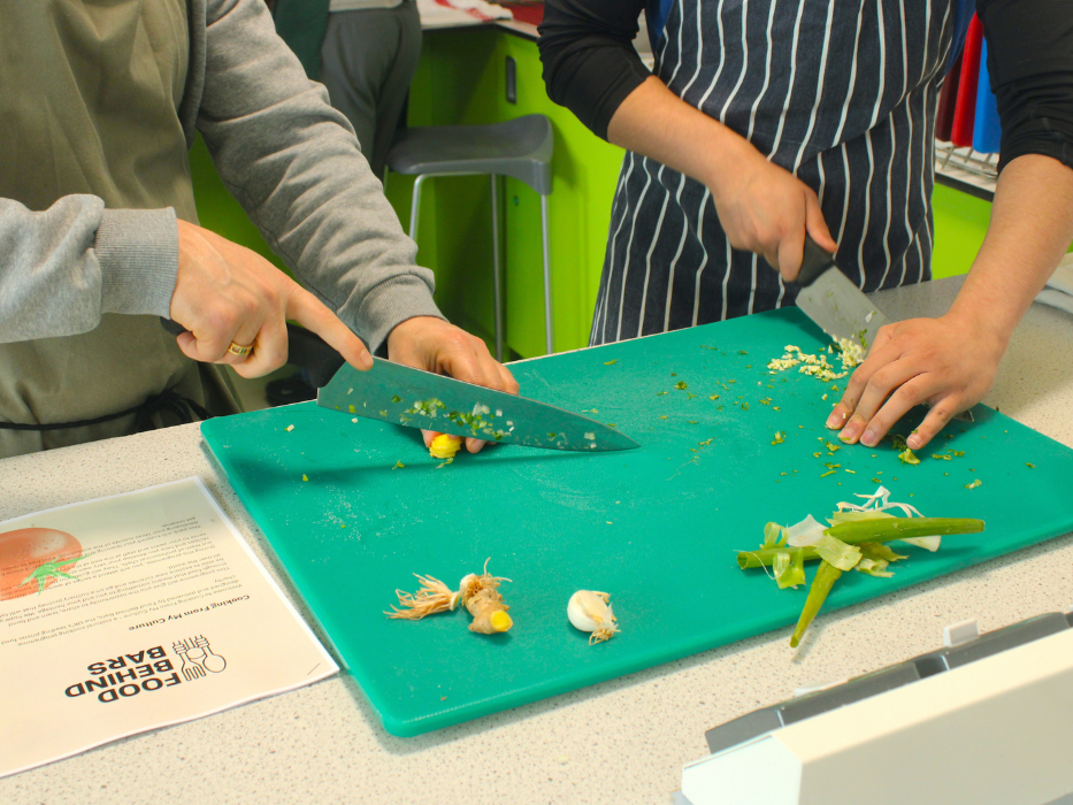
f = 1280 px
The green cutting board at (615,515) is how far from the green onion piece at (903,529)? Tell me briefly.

Straight line: 7 in.

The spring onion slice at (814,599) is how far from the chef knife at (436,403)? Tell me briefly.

Straight line: 12 in.

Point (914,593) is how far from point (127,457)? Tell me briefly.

Straight line: 22 in.

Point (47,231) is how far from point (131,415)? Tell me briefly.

Straight line: 12 in.

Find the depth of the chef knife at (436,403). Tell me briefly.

37 in or so.

